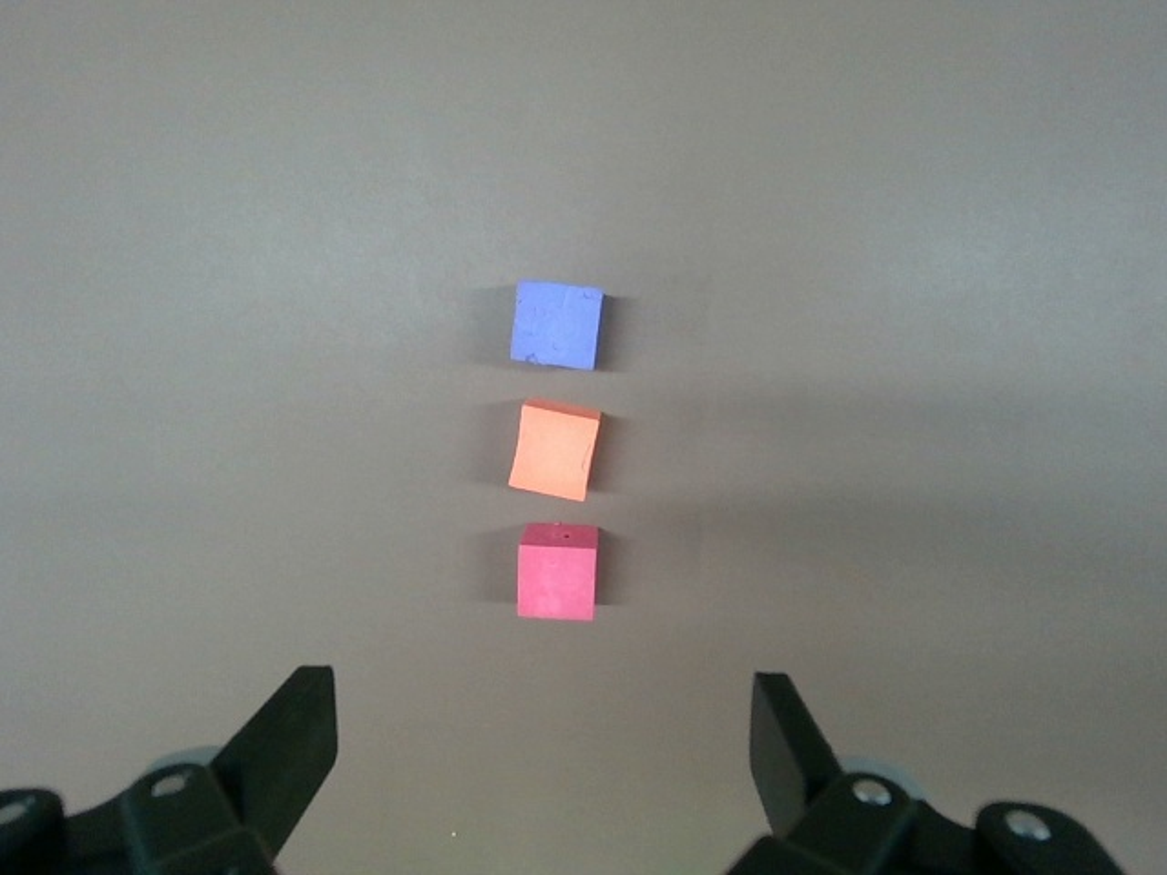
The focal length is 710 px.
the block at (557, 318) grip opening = 6 cm
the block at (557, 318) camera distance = 51 cm
